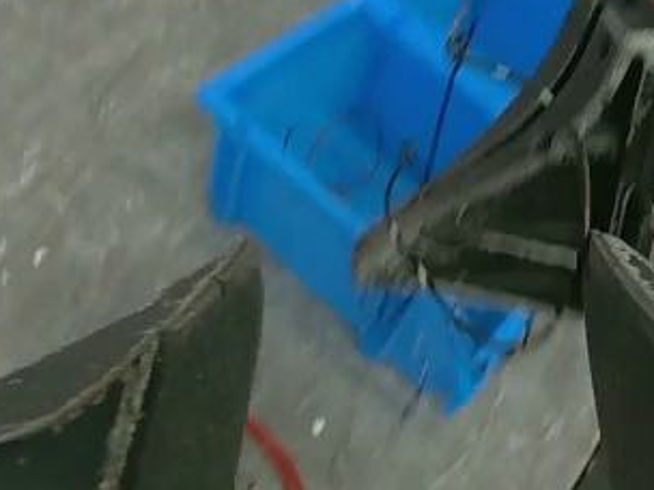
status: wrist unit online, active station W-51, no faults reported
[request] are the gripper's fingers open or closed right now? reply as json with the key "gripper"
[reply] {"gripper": "open"}
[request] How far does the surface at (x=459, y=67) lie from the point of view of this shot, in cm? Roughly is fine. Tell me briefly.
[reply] Somewhere near 55 centimetres.
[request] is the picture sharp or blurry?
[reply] pretty blurry, looks like motion blur
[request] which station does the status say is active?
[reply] station W-51
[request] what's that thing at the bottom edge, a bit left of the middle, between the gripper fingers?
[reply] it's a curved red thing that looks like a piece of tube or cable lying on the floor.
